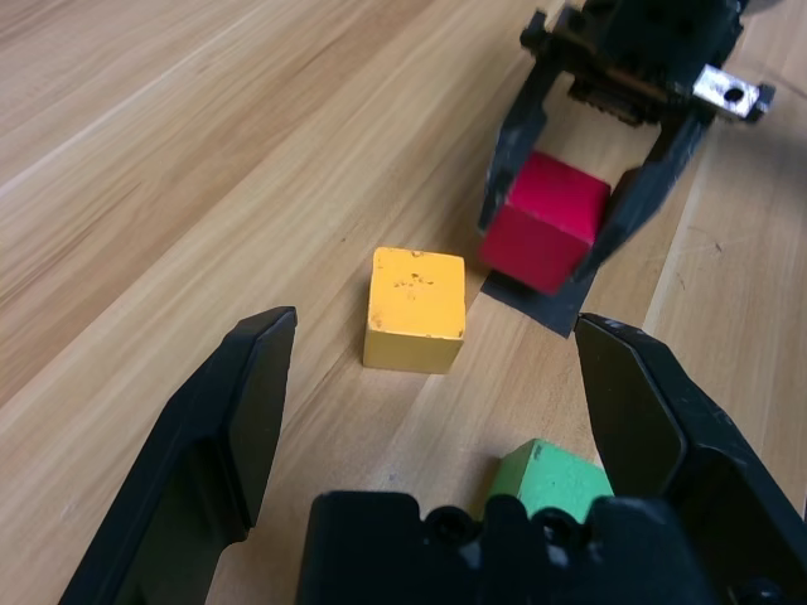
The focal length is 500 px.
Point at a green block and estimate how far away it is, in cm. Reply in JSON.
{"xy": [545, 475], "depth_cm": 16.8}
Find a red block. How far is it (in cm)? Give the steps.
Pixel: (542, 232)
Edges: (518, 280), (574, 169)
Apparent size = √((574 - 518)² + (280 - 169)²) = 124 px
Actual size ≈ 5.4 cm
Depth = focal length × actual size / apparent size = 500 × 5.4 / 124 = 21.8 cm
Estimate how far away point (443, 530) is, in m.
0.063
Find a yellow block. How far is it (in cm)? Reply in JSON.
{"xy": [416, 315], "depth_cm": 19.4}
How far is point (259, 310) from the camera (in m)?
0.228
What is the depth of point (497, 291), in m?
0.250
